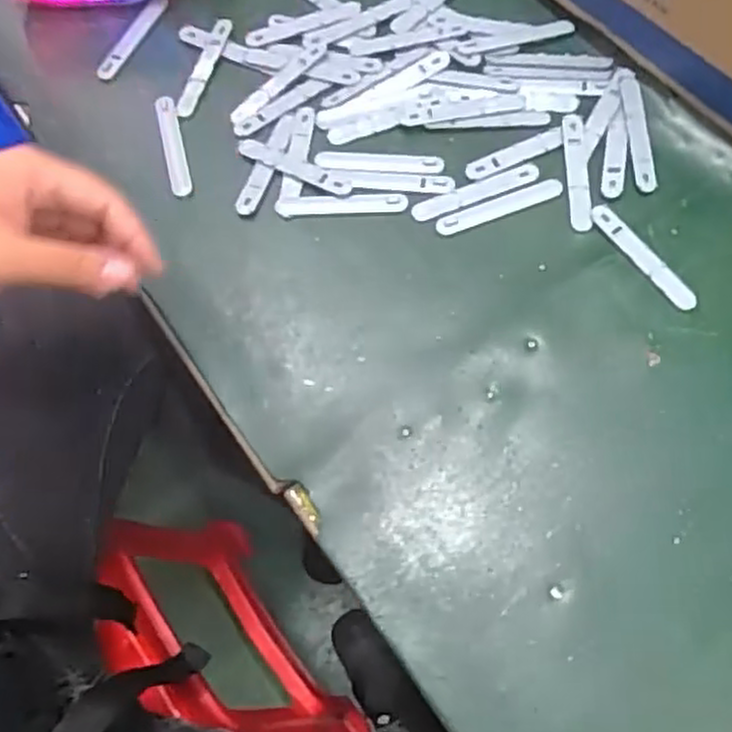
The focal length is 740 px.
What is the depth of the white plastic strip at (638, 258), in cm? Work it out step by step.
Endpoints: (594, 207), (694, 309)
Physical size ≈ 9.8 cm
Size in pixels = √((694 − 594)² + (309 − 207)²) = 143 px
Distance = focal length × physical size ÷ size in pixels = 740 × 9.8 ÷ 143 = 50.7 cm
